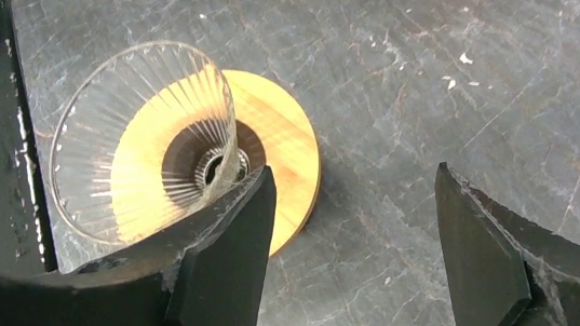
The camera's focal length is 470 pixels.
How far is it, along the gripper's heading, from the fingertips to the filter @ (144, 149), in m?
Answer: 0.075 m
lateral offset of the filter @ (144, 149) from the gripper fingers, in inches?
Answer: 4.8 in to the left
